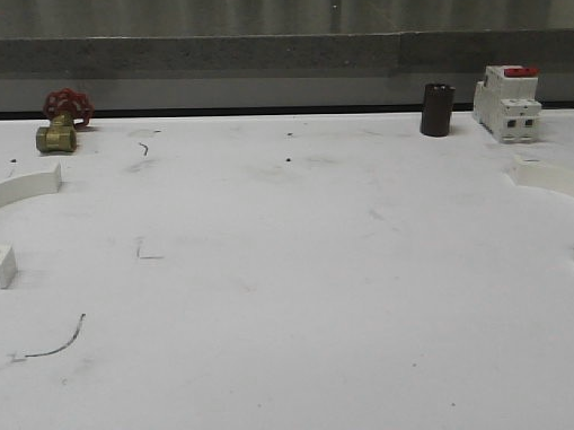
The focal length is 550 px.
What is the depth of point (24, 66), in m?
0.629
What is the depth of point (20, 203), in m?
0.477
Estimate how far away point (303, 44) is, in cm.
61.9
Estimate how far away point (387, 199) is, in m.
0.476
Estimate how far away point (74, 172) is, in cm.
52.9
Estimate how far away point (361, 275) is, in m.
0.382
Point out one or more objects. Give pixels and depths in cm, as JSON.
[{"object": "brass valve red handwheel", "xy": [67, 108], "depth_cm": 60.0}, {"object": "dark brown cylindrical coupling", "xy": [436, 98], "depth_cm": 57.6}]
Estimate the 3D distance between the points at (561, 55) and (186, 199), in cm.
45.5
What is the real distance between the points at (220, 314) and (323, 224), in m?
0.130
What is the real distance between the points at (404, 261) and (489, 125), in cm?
26.4
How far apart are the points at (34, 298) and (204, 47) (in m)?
0.346
